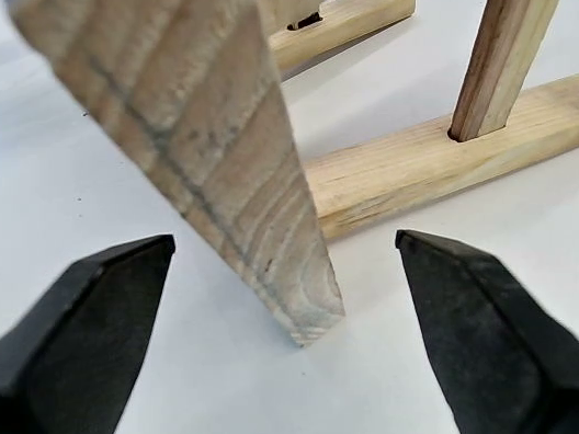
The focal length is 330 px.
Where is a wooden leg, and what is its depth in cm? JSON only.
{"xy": [138, 8], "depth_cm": 4.5}
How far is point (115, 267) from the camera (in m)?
0.07
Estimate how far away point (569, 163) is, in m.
0.18
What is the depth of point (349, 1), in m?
0.29
